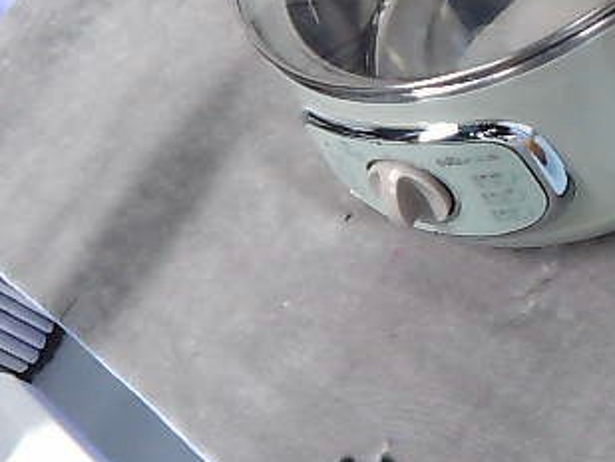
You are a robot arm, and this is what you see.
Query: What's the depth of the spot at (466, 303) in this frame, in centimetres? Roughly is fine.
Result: The distance between the lens and the spot at (466, 303) is 44 centimetres.
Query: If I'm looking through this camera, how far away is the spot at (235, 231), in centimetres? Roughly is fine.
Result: The spot at (235, 231) is at a depth of 55 centimetres.
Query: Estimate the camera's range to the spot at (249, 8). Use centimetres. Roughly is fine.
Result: The camera sees the spot at (249, 8) at a depth of 42 centimetres.
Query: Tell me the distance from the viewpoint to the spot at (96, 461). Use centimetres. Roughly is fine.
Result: The distance from the camera to the spot at (96, 461) is 52 centimetres.
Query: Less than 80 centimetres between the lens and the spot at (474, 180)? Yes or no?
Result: Yes.
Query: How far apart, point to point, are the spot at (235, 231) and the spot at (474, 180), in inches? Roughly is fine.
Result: The segment joining the spot at (235, 231) and the spot at (474, 180) has a length of 9 inches.
